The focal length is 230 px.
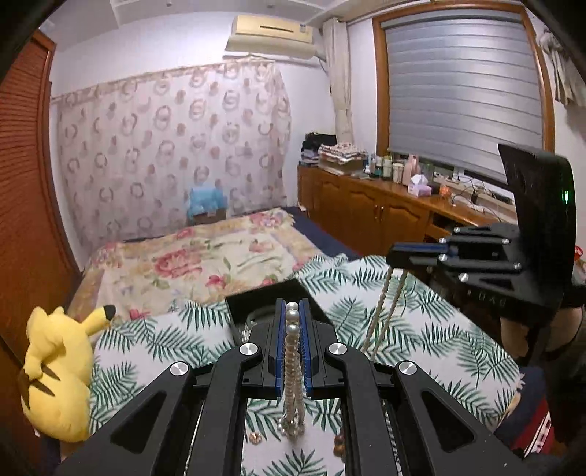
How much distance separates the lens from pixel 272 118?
1.917 metres

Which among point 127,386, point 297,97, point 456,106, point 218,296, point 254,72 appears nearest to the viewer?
point 127,386

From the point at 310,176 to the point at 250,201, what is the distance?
0.639 m

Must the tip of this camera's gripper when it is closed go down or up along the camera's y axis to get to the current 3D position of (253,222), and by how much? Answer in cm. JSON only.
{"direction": "up", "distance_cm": 21.1}

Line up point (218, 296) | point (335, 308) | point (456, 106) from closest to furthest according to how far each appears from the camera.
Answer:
point (335, 308), point (218, 296), point (456, 106)

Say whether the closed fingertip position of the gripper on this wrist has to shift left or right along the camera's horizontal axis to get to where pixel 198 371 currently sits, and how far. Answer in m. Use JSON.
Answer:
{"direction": "left", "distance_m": 0.034}

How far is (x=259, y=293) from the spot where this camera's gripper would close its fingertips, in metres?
0.245

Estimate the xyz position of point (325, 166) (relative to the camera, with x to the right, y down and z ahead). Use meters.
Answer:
(0.294, -0.748, 1.933)

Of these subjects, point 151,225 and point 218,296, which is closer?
point 218,296

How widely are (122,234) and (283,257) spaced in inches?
65.28

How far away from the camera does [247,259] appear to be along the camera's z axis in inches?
42.88

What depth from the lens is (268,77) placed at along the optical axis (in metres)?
1.705

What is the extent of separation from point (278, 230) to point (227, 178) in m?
0.988

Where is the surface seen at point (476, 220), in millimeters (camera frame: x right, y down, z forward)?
(1010, -157, 931)

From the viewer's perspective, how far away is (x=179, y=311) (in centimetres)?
37.8

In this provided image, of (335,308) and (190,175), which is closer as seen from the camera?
(335,308)

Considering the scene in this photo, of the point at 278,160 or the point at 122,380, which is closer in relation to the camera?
the point at 122,380

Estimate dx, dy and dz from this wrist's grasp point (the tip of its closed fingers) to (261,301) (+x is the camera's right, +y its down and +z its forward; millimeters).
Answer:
(-53, 53, 242)

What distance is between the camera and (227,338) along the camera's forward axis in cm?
33.7

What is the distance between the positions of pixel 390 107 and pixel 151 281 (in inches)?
86.57

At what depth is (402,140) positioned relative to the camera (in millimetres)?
1611

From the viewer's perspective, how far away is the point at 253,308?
0.370 m

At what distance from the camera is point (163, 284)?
89.0cm

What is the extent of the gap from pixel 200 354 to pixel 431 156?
1890mm

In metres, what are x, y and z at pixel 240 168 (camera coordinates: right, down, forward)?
(-0.496, -0.774, 2.013)

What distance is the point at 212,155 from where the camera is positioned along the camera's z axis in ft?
6.069

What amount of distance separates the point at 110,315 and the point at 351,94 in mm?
2477
